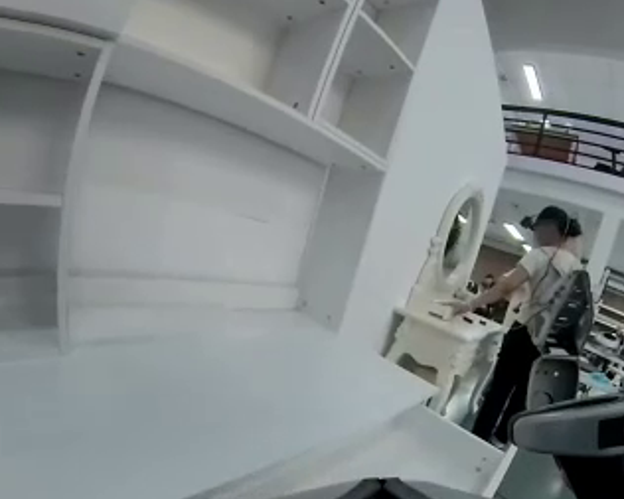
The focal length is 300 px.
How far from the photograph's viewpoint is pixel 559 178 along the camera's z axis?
129.03 inches

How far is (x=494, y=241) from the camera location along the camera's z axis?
505.1 cm

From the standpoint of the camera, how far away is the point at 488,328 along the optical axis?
5.223 feet

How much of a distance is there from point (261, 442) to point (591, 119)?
5364 millimetres

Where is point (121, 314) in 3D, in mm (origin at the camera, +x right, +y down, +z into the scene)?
(-450, 128, 659)

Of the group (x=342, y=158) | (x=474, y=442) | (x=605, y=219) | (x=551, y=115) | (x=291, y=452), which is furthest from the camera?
(x=551, y=115)

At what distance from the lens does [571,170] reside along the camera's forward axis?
3.161 metres

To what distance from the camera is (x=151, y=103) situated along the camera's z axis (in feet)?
2.261

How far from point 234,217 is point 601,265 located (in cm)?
412.1

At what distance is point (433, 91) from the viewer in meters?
1.341

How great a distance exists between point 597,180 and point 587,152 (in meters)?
0.734

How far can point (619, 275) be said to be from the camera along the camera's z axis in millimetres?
3626

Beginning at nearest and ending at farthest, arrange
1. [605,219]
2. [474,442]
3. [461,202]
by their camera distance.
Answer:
[474,442], [461,202], [605,219]

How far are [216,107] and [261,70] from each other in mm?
219

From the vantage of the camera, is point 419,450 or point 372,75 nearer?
point 419,450

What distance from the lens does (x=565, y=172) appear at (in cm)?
321.2

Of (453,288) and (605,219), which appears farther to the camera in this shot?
(605,219)

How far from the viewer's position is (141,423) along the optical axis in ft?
1.111

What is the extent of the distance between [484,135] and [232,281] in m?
1.849

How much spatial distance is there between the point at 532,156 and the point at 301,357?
15.221ft

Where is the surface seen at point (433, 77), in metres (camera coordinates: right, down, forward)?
(0.522, -0.838, 1.315)

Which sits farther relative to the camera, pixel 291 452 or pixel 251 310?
pixel 251 310

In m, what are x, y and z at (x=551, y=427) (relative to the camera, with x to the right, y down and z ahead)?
(0.151, 0.106, 0.127)
